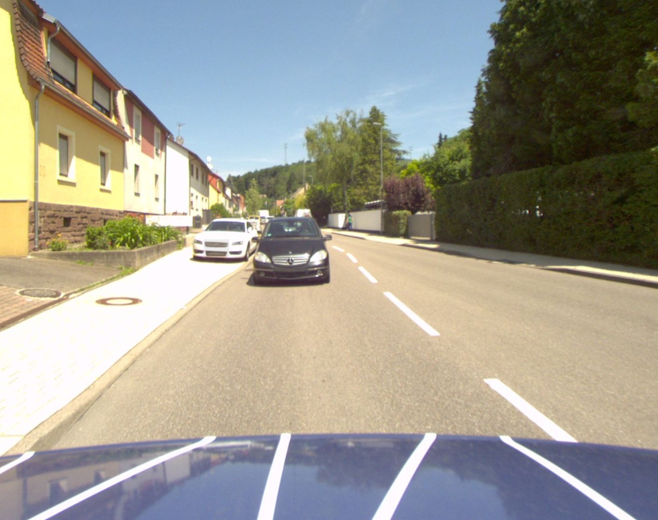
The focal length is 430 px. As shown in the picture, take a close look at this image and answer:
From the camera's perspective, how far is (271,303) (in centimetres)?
851

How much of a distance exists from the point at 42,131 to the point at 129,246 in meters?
4.16

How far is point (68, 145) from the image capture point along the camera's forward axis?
1312 cm

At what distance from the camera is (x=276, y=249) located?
9956 mm

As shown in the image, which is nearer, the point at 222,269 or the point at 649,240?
the point at 649,240

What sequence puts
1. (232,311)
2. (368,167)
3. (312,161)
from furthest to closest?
(312,161) → (368,167) → (232,311)

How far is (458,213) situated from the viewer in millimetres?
19762

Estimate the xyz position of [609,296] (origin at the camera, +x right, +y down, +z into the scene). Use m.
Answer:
(5.17, 0.64, 8.70)

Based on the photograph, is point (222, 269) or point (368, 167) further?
point (368, 167)

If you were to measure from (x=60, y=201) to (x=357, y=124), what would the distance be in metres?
44.9

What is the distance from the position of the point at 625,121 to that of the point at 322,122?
137 feet

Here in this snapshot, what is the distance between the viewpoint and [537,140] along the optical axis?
15.2 m

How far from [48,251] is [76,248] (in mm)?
2197

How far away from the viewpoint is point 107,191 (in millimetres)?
16426

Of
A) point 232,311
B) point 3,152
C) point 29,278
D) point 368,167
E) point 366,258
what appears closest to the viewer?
point 232,311

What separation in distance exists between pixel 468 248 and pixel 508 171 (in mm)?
3539

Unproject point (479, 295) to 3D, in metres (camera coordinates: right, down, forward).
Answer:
(2.92, 0.66, 8.96)

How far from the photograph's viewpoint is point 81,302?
25.2 feet

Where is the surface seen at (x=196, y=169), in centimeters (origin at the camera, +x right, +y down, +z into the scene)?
(-1321, -888, 4029)

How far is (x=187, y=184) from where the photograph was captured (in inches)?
1447

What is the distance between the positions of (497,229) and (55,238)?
15377 mm

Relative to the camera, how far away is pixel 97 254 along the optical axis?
37.9 ft

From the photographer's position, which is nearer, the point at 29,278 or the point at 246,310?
the point at 246,310
